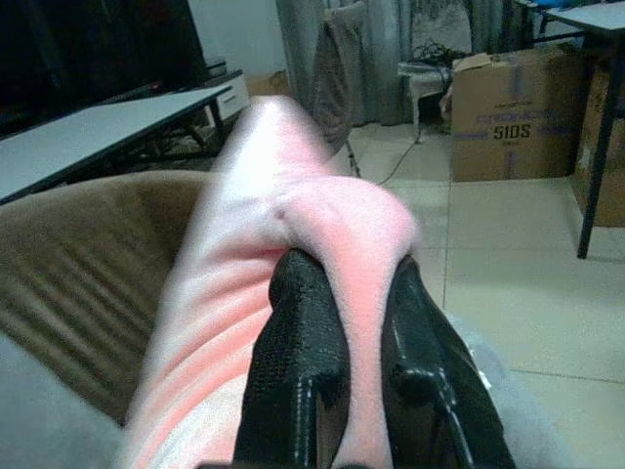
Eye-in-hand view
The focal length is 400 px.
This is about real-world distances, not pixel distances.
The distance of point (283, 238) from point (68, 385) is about 0.63m.
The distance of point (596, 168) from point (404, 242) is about 1.35m.
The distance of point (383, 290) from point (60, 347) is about 0.67m.
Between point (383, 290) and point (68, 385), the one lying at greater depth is point (68, 385).
